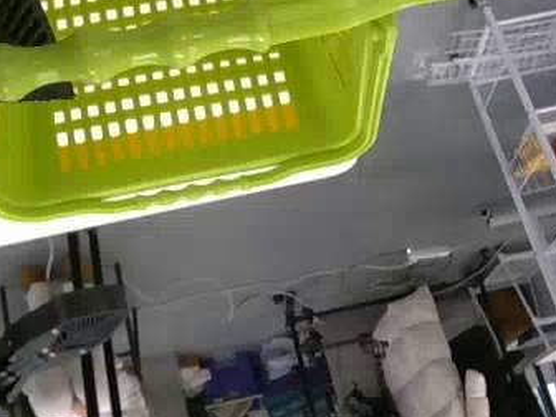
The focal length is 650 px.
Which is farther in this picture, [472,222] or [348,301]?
[348,301]

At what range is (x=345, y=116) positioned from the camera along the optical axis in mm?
453

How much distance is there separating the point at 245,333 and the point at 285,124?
3518 mm

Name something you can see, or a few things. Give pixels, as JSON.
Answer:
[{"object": "handle", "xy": [219, 30]}]

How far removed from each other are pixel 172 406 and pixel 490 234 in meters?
2.10

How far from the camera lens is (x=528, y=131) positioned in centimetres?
164.5

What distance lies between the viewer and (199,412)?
4384mm

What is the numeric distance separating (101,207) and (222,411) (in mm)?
4213

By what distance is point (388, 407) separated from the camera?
320.8cm

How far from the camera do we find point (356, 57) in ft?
1.30

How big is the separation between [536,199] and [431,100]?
1104 millimetres

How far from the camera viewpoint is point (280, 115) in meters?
0.48

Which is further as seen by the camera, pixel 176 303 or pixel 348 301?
pixel 348 301

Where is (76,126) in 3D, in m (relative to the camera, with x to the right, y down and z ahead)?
(-0.142, -0.058, 0.471)

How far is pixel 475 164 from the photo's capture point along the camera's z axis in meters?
2.66

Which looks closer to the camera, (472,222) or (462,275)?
(472,222)

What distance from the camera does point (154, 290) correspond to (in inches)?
121.42

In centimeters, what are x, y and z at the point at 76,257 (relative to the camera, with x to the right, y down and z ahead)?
(-60.8, 15.0, 198.3)
